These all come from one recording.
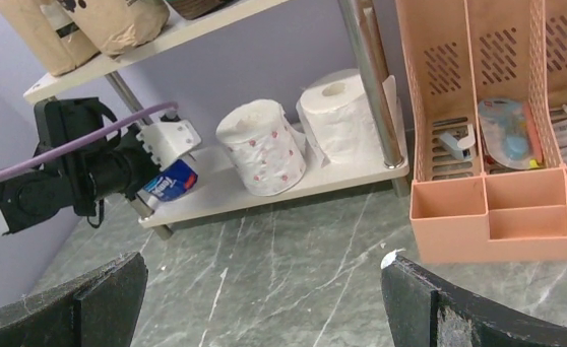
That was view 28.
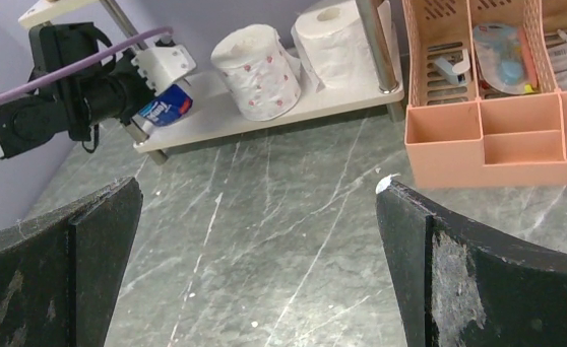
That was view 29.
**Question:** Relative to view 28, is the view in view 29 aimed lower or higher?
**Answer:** lower

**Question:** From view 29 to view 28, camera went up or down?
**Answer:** up

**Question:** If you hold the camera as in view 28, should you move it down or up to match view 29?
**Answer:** down

